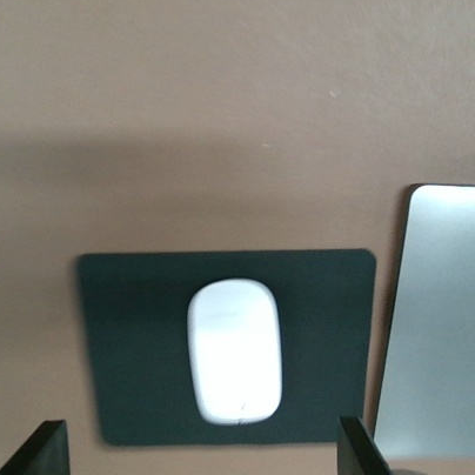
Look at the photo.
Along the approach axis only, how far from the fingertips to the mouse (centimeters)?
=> 15.0
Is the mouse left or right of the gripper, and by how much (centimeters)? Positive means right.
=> 1.0
